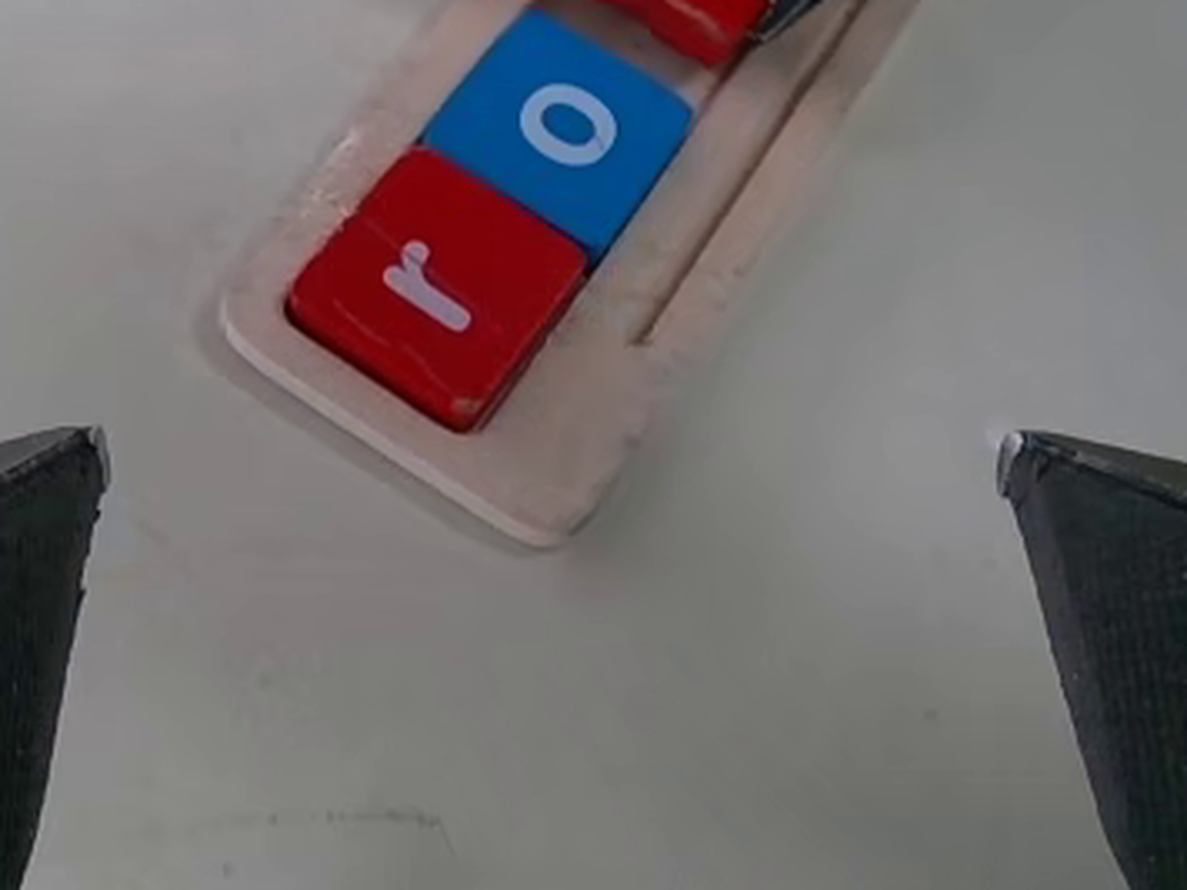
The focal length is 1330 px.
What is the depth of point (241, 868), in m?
0.16
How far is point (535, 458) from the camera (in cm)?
18.0
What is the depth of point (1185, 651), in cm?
7.9
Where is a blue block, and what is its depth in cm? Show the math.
Position in the image: (558, 125)
Endpoints: (473, 66), (650, 186)
Size in pixels = sqrt((650 - 473)^2 + (186 - 66)^2) = 214 px
True size: about 3.2 cm
Distance = focal length * true size / size in pixels = 1330 * 3.2 / 214 = 19.9 cm
